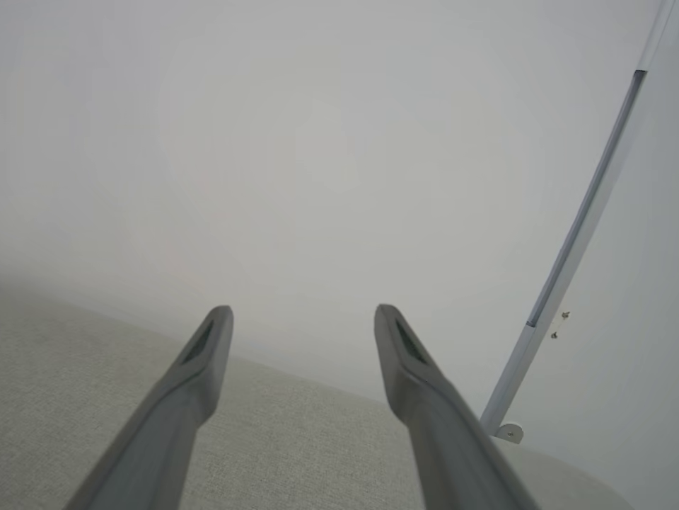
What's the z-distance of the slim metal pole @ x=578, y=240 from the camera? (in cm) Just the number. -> 54.6
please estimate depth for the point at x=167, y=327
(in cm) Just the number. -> 58.6
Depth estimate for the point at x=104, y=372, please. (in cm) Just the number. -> 32.6
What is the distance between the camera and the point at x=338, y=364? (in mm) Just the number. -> 590
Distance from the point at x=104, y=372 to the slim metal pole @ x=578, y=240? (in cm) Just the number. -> 63.9
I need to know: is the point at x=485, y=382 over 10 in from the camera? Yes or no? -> Yes
